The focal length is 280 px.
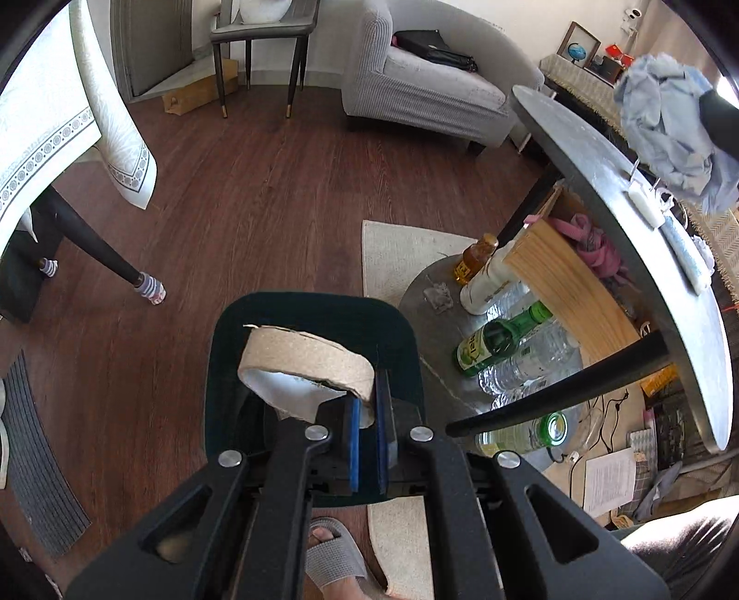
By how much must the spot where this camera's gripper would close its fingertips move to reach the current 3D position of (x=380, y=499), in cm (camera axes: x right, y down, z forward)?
(1.3, 14.5, 8.9)

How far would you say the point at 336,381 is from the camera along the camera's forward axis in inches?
3.65

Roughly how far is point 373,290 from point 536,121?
0.545 metres

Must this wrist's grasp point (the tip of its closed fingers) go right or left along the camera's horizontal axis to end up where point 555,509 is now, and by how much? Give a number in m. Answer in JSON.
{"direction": "right", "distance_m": 0.045}

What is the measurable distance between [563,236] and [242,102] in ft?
4.814

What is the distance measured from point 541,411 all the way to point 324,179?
835mm

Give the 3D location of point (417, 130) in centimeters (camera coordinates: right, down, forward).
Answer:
(23.5, -81.1, 112.1)

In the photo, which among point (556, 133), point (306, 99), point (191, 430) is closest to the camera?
point (556, 133)

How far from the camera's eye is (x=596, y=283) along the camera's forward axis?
0.732ft

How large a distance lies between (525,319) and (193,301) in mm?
648

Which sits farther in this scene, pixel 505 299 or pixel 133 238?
pixel 133 238

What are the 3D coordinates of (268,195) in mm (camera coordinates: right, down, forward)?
(-289, -324, 750)

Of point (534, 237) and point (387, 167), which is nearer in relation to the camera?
point (534, 237)

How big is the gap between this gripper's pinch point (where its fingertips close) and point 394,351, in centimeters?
22.9

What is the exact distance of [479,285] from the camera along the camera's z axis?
471 mm

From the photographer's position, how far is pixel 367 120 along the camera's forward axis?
42.40 inches

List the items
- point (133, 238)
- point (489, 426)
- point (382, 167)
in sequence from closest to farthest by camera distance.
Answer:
point (489, 426), point (133, 238), point (382, 167)

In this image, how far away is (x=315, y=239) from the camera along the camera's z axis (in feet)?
2.309

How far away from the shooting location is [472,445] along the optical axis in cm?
40.4

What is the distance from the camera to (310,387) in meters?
0.127

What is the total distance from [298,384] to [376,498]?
17.7 cm

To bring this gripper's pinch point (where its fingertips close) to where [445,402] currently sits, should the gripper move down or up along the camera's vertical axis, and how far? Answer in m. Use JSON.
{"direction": "down", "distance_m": 0.124}

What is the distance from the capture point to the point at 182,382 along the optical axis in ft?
1.568

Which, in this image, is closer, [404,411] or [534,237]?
[404,411]

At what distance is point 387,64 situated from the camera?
26.96 inches

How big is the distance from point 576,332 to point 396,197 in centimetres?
70.0

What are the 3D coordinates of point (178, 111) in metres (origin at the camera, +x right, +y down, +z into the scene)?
(-0.935, -0.960, 0.917)
